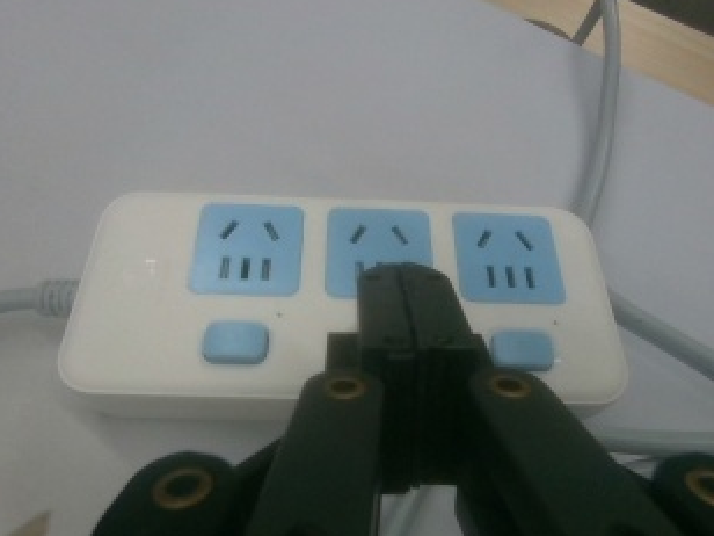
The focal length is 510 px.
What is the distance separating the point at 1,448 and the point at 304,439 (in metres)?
0.144

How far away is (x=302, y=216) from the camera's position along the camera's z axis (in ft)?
0.550

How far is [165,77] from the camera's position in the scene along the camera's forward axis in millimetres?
241

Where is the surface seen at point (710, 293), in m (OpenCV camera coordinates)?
(0.139, 0.010, 0.198)

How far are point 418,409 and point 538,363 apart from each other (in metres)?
0.078

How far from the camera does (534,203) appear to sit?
0.709 ft

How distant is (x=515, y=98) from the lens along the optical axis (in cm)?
24.8

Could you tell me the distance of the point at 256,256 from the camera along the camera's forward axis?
159 mm

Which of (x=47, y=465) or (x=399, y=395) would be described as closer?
(x=399, y=395)

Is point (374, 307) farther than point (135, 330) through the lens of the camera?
No

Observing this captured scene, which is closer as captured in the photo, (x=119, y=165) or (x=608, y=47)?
(x=119, y=165)

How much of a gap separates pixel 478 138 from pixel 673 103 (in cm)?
10.6

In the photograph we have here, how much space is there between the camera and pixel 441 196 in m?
0.215

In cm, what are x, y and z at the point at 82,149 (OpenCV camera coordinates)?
(-11.9, -5.1, 21.6)

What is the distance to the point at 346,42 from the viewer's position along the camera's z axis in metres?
0.261

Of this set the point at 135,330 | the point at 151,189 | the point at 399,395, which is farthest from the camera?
the point at 151,189

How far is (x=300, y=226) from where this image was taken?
0.166 m

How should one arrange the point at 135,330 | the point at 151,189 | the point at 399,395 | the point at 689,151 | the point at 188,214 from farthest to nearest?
1. the point at 689,151
2. the point at 151,189
3. the point at 188,214
4. the point at 135,330
5. the point at 399,395

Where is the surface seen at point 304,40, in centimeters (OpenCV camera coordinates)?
(-2.7, -11.7, 26.0)

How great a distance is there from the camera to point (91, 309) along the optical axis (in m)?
0.148

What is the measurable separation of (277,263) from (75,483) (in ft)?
0.297

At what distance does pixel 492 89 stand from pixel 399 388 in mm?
209

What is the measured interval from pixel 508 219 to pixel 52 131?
19.7 cm
